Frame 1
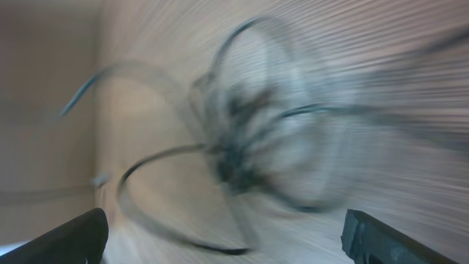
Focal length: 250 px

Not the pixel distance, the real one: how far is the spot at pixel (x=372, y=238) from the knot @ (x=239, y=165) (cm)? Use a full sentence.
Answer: A straight line from the spot at pixel (x=372, y=238) to the knot @ (x=239, y=165) would be 14.0 cm long.
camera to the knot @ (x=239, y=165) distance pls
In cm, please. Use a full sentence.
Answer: The estimated depth of the knot @ (x=239, y=165) from the camera is 21.4 cm.
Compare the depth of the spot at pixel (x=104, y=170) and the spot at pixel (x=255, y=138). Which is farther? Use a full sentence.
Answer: Of the pair the spot at pixel (x=104, y=170) and the spot at pixel (x=255, y=138), the one farther out is the spot at pixel (x=104, y=170).
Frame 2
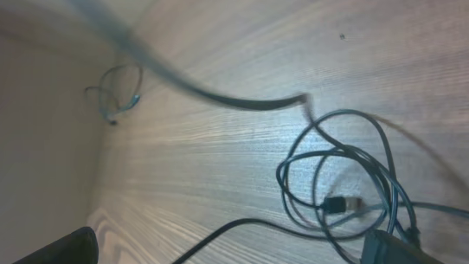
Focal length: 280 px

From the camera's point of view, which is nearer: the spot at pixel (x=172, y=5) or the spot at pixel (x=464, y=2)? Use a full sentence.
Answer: Between the spot at pixel (x=172, y=5) and the spot at pixel (x=464, y=2), the one more in the foreground is the spot at pixel (x=464, y=2).
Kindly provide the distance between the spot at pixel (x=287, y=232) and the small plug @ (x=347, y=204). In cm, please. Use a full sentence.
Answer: A string stretched from the spot at pixel (x=287, y=232) to the small plug @ (x=347, y=204) would measure 7.1 cm.
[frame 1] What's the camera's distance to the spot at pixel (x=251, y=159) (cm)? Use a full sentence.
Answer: The camera's distance to the spot at pixel (x=251, y=159) comes out to 20.2 cm.
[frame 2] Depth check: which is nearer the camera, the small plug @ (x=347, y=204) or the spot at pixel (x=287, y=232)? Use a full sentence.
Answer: Of the two, the small plug @ (x=347, y=204) and the spot at pixel (x=287, y=232), the one nearest the camera is the small plug @ (x=347, y=204).
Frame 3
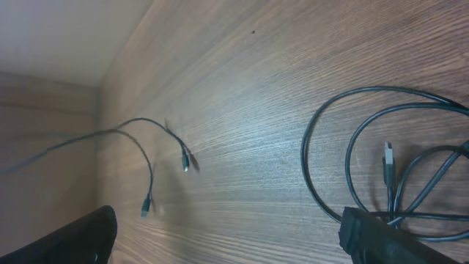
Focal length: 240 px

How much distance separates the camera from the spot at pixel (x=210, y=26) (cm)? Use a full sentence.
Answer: The camera is separated from the spot at pixel (x=210, y=26) by 37.6 cm.
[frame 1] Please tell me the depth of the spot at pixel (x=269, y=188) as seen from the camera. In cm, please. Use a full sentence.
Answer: The z-distance from the camera to the spot at pixel (x=269, y=188) is 18.5 cm.
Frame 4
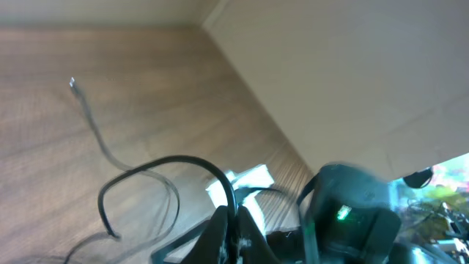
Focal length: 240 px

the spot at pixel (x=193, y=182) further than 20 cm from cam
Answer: yes
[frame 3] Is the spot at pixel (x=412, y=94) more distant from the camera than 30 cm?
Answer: no
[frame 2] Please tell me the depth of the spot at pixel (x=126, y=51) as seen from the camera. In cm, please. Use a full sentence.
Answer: The depth of the spot at pixel (x=126, y=51) is 85.6 cm.
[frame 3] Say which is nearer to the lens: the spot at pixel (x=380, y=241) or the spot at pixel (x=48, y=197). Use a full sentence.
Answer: For the spot at pixel (x=380, y=241) versus the spot at pixel (x=48, y=197), closer to the camera is the spot at pixel (x=380, y=241).
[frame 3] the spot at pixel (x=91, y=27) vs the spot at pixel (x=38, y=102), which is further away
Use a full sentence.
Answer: From the camera's viewpoint, the farther of the spot at pixel (x=91, y=27) and the spot at pixel (x=38, y=102) is the spot at pixel (x=38, y=102).
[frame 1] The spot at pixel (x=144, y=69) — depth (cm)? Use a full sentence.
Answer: The scene depth at the spot at pixel (x=144, y=69) is 42.6 cm.
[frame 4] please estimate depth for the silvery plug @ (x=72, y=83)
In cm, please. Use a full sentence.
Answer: Measured from the camera, the silvery plug @ (x=72, y=83) is 45.0 cm away.
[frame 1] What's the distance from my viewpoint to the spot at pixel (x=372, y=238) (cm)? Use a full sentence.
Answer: The depth of the spot at pixel (x=372, y=238) is 8.0 cm.
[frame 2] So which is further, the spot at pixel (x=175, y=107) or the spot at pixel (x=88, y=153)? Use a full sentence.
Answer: Of the spot at pixel (x=175, y=107) and the spot at pixel (x=88, y=153), the more distant from the viewpoint is the spot at pixel (x=88, y=153).
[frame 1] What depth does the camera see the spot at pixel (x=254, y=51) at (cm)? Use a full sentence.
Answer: Seen from the camera, the spot at pixel (x=254, y=51) lies at a depth of 19.9 cm.
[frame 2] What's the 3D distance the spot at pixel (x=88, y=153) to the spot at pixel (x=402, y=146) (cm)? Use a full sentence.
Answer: The spot at pixel (x=402, y=146) lies at a distance from the spot at pixel (x=88, y=153) of about 89.4 cm.
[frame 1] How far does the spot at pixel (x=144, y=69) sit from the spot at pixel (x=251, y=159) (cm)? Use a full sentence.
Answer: distance from the spot at pixel (x=251, y=159) to the spot at pixel (x=144, y=69) is roughly 30.9 cm
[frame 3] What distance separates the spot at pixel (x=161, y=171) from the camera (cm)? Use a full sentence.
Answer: The distance between the lens and the spot at pixel (x=161, y=171) is 48.1 cm.
